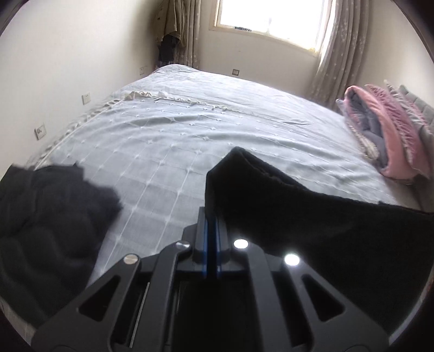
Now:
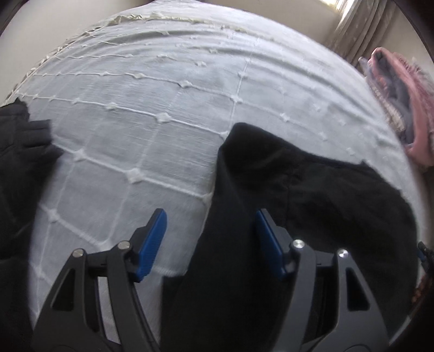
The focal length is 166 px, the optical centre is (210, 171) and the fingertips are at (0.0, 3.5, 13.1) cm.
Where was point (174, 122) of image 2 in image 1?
[186, 195]
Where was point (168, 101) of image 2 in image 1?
[181, 182]
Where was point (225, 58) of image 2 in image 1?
[214, 144]
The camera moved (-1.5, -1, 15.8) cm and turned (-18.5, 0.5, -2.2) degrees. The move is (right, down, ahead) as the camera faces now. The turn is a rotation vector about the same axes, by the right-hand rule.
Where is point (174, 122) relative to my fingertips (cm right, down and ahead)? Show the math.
Same point in image 1: (186, 195)
Lens distortion: too large to triangulate
Depth ≈ 16.0 cm
Right of the camera ≈ -3.7 cm
Down from the camera ≈ -5.0 cm
Offset = (right, down, depth) - fingertips = (-3.7, -5.0, 16.0) - (0.0, 3.5, 13.1) = (-3.7, -8.5, 2.9) cm
Between the fingers? no
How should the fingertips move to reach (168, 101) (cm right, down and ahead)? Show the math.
Same point in image 1: (181, 182)
Lens distortion: too large to triangulate
Depth ≈ 17.2 cm
Right of the camera ≈ -4.7 cm
Down from the camera ≈ -7.8 cm
Offset = (right, down, depth) - fingertips = (-4.7, -7.8, 17.2) - (0.0, 3.5, 13.1) = (-4.7, -11.3, 4.1) cm
Between the fingers? no
